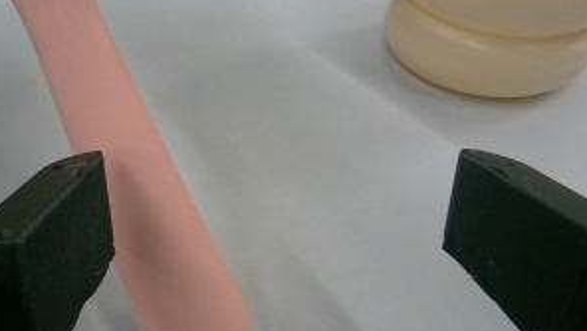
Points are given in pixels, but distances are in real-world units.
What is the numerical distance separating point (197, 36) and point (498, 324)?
0.699 feet

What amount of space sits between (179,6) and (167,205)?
213mm

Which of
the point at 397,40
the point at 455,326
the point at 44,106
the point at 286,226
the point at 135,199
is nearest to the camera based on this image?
the point at 135,199

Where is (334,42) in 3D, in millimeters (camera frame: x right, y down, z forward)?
(23, -72, 261)

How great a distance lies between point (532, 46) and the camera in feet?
0.669

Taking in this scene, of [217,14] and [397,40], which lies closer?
[397,40]

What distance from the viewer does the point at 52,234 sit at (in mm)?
69

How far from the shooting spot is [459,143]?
201 millimetres

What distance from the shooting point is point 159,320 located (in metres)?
0.113

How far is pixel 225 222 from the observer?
15.9 cm

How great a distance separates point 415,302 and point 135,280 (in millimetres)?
88

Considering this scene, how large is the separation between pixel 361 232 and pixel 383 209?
15 millimetres

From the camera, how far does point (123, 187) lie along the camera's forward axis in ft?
0.368

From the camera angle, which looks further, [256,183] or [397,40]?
[397,40]

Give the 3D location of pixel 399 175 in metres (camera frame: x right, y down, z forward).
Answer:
(0.043, 0.004, 0.183)

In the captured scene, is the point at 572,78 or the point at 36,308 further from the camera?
the point at 572,78

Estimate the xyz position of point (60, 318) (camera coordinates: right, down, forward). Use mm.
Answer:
(-41, 27, 71)

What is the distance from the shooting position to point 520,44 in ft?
0.667

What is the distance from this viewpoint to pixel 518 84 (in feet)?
0.700

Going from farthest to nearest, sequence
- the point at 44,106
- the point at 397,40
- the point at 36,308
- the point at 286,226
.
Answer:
1. the point at 397,40
2. the point at 44,106
3. the point at 286,226
4. the point at 36,308

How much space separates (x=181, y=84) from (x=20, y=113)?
0.080 m

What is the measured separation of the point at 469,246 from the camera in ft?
0.319

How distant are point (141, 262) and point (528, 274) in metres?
0.086
